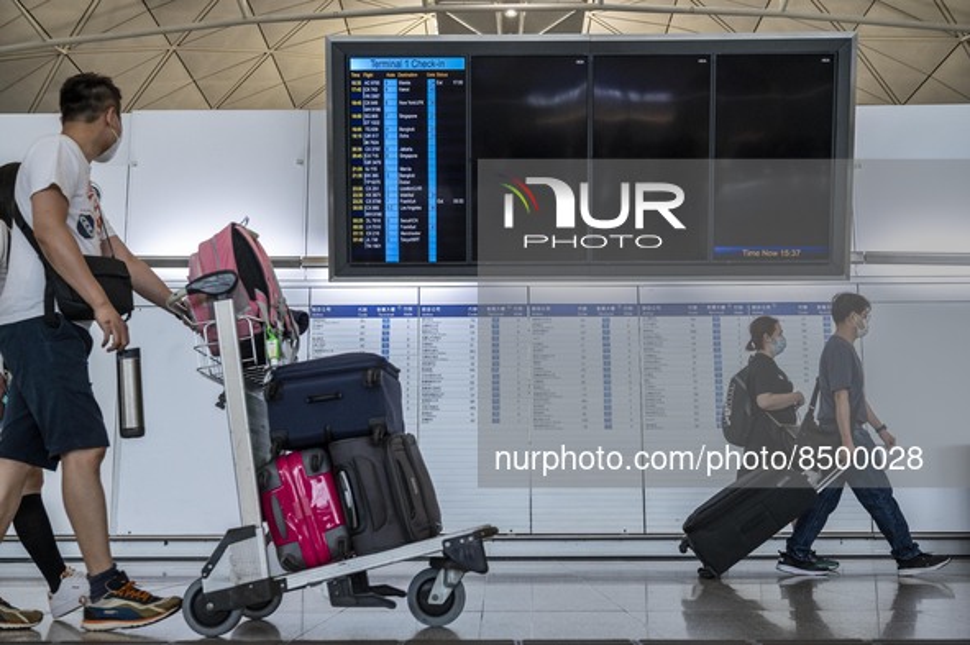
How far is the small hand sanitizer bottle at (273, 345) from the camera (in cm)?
416.4
